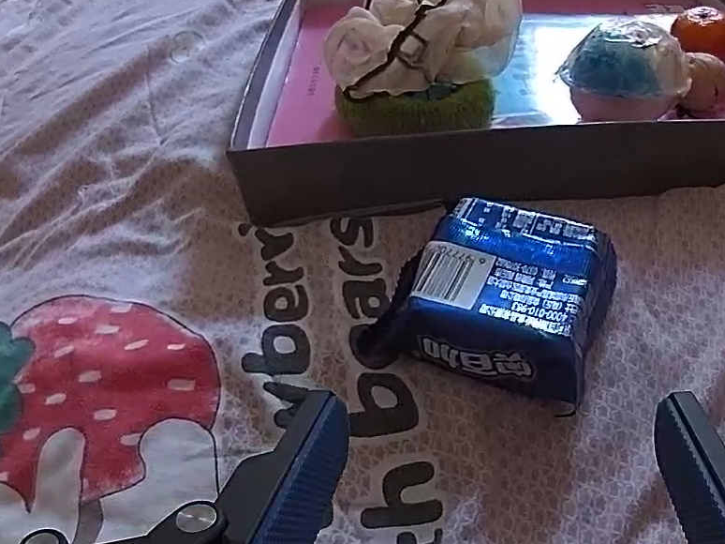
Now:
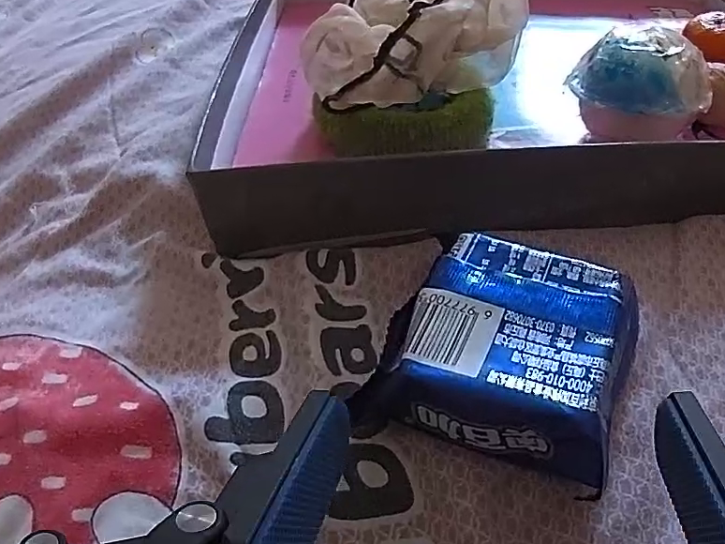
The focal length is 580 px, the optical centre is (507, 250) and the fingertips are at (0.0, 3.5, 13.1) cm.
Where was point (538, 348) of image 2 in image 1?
[523, 287]
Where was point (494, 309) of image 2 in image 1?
[487, 256]
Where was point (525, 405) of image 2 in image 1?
[510, 332]
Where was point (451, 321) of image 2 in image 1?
[451, 266]
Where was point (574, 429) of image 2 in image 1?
[552, 352]
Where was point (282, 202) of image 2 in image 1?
[309, 178]
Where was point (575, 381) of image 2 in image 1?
[553, 312]
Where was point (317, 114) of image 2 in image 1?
[339, 104]
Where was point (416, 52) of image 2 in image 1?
[422, 47]
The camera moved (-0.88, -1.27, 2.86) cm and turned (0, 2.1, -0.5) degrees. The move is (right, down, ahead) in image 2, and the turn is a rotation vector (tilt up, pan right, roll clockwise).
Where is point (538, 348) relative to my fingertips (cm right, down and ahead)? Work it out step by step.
Same point in image 1: (523, 287)
Lens distortion: small
Without the rotation = (523, 287) rotated by (0, -2.1, 0.5) degrees = (501, 287)
Shift in y = 287 - 348 = -61 px
Pixels from centre = 287 - 250 = 37 px
Depth = (focal length * move down - pixels from centre * move ahead) / shift = (580 * (-1.27) - 37 * 2.86) / (-61) = (-736.6 - 105.82) / (-61) = -842.42 / (-61) = 13.8 cm
Right of the camera = (x - centre x) * depth / focal length = (538 - 507) * 13.8 / 580 = 0.7 cm
Down from the camera = (y - centre y) * depth / focal length = (348 - 250) * 13.8 / 580 = 2.3 cm
Offset = (right, down, depth) - fingertips = (0.7, 2.3, 13.8) - (0.0, 3.5, 13.1) = (0.7, -1.2, 0.7) cm
Between the fingers? maybe
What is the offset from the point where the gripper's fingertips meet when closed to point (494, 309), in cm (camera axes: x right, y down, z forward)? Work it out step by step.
Same point in image 1: (487, 256)
Lens distortion: small
Without the rotation = (487, 256) rotated by (0, -2.1, 0.5) degrees = (466, 256)
Shift in y = 256 - 309 = -53 px
Pixels from centre = 256 - 250 = 6 px
Depth = (focal length * move down - pixels from centre * move ahead) / shift = (580 * (-1.27) - 6 * 2.86) / (-53) = (-736.6 - 17.16) / (-53) = -753.76 / (-53) = 14.2 cm
Right of the camera = (x - centre x) * depth / focal length = (494 - 507) * 14.2 / 580 = -0.3 cm
Down from the camera = (y - centre y) * depth / focal length = (309 - 250) * 14.2 / 580 = 1.4 cm
Offset = (right, down, depth) - fingertips = (-0.3, 1.4, 14.2) - (0.0, 3.5, 13.1) = (-0.3, -2.1, 1.1) cm
Between the fingers? no
